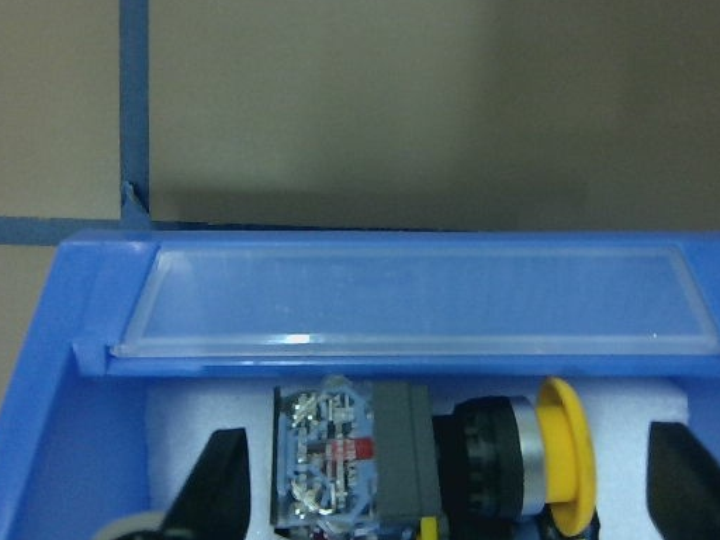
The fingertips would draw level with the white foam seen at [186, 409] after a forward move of 0.043 m.
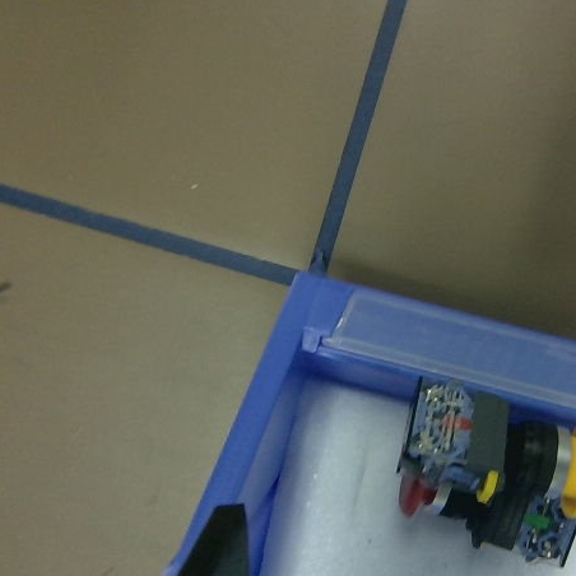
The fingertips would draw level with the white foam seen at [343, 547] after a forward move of 0.123 m.
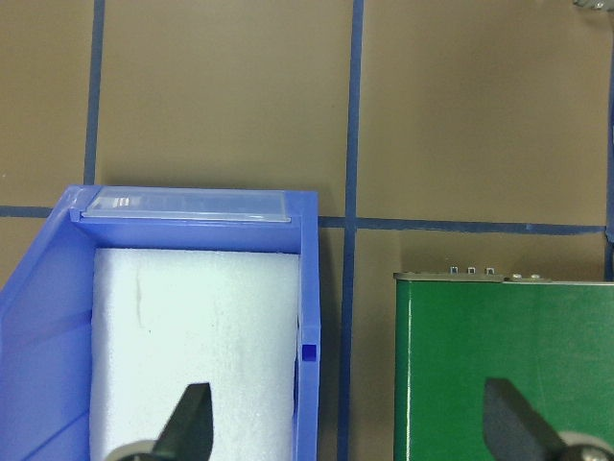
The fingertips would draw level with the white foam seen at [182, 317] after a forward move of 0.208 m.
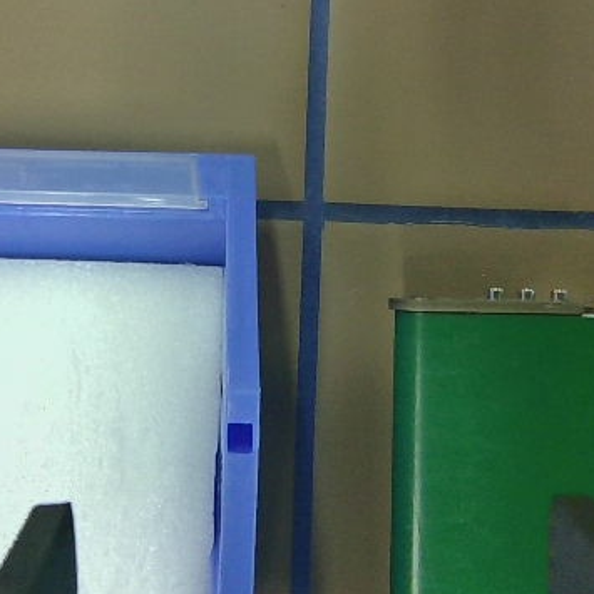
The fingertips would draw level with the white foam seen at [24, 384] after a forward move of 0.204 m.
